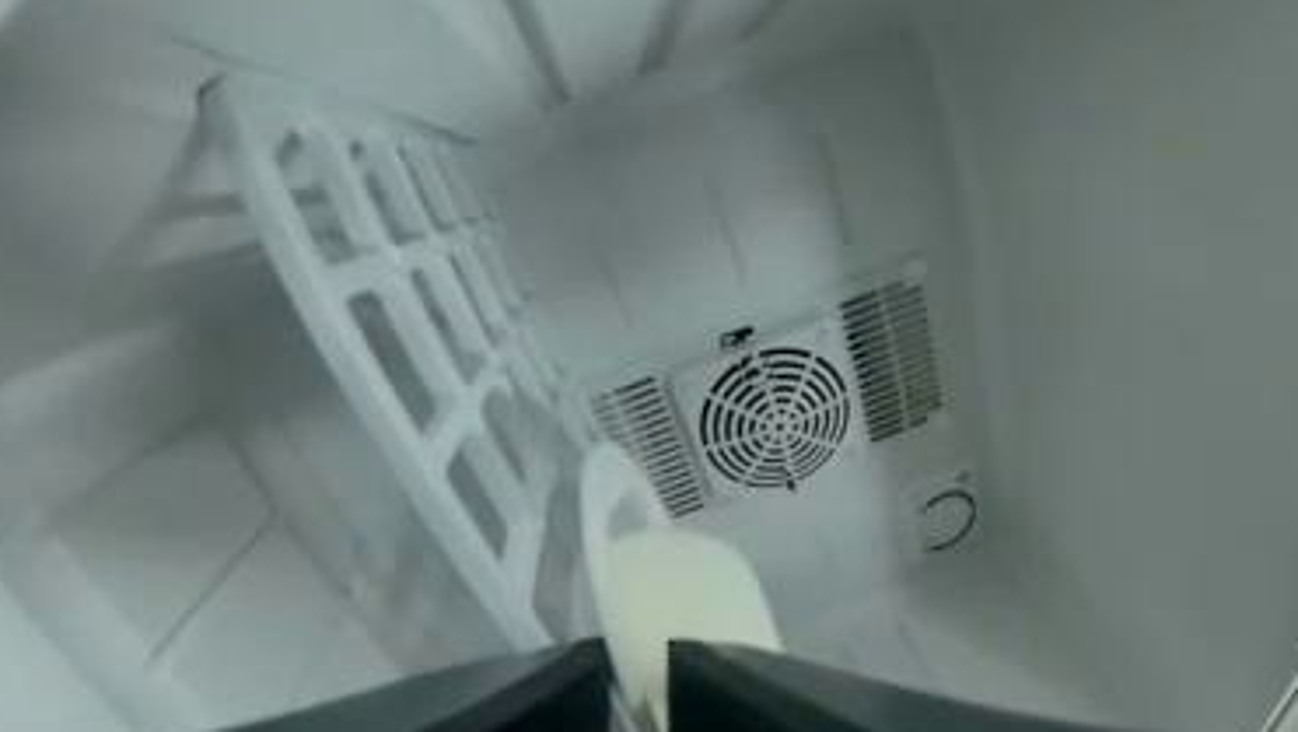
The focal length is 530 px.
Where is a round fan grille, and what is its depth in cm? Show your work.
Position in the image: (774, 415)
Edges: (720, 472), (827, 366)
Apparent span = √((827 - 720)² + (472 - 366)²) = 151 px
Actual span ≈ 7.9 cm
Depth = focal length × actual span / apparent span = 530 × 7.9 / 151 = 27.7 cm
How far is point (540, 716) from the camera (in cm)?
7.5
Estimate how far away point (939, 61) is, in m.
0.204
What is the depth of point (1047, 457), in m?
0.243
